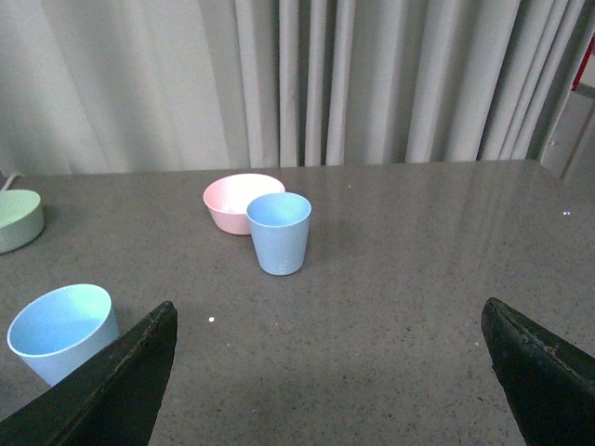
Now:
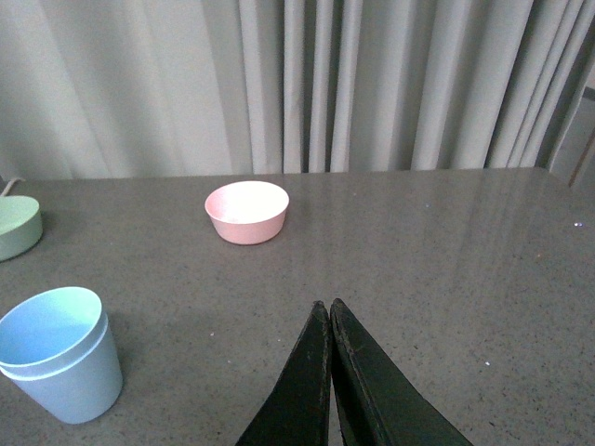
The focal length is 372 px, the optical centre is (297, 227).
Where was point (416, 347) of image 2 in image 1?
[408, 329]
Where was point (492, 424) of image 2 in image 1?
[480, 398]
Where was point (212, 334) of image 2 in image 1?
[211, 319]
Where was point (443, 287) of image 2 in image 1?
[435, 273]
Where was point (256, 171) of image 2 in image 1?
[253, 165]
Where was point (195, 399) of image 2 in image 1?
[196, 379]
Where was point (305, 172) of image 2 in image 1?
[301, 165]
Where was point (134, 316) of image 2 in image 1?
[135, 303]
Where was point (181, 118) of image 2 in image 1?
[179, 113]
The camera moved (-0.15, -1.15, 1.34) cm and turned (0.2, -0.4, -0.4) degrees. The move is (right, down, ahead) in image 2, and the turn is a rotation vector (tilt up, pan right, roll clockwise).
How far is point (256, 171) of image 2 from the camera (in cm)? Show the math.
In image 1: (253, 165)
Lens distortion: small
Corrected for the turn = (253, 165) rotated by (-0.2, 0.4, 0.4) degrees = (256, 166)
Disparity in y = 166 − 171 = -5 px, too small to triangulate
Depth ≈ 70.0 cm
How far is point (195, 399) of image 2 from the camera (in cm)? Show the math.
In image 1: (196, 379)
Lens distortion: small
Corrected for the turn = (196, 379) rotated by (-0.2, 0.4, 0.4) degrees = (198, 380)
Disparity in y = 380 − 399 = -19 px
Pixels from centre = 380 − 227 = 153 px
Depth = (focal length × move down − pixels from centre × move ahead) / disparity = (372 × (-1.15) − 153 × 1.34) / (-19) = (-427.8 − 205.02) / (-19) = -632.82 / (-19) = 33.3 cm
